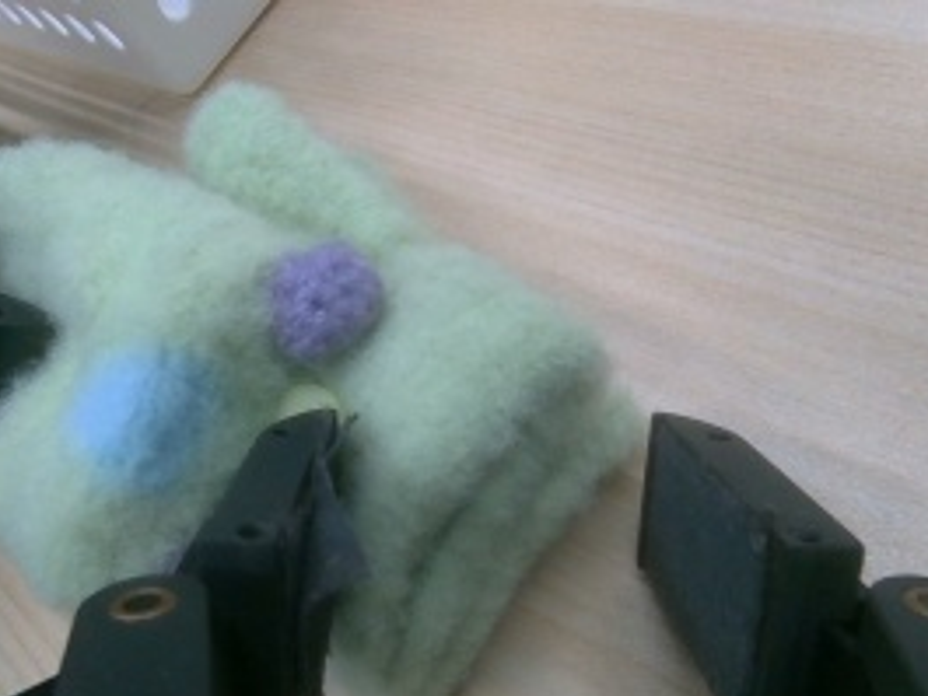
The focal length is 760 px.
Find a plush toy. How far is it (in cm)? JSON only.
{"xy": [246, 288], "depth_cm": 9.2}
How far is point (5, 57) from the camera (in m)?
0.268
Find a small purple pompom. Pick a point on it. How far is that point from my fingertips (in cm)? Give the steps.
Where the fingertips would meet: at (482, 463), depth ~ 11.2 cm
Small purple pompom: at (323, 278), depth ~ 9.2 cm
Ahead = object depth - fingertip depth = 9.2 - 11.2 = -2.0 cm
Right of the fingertips ~ -2.1 cm
Down from the fingertips ~ -2.4 cm
Total distance = sqrt(ahead**2 + right**2 + down**2) = sqrt((-2.0)**2 + (-2.1)**2 + (-2.4)**2) = 3.8 cm
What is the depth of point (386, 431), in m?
0.089
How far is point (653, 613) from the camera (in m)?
0.108
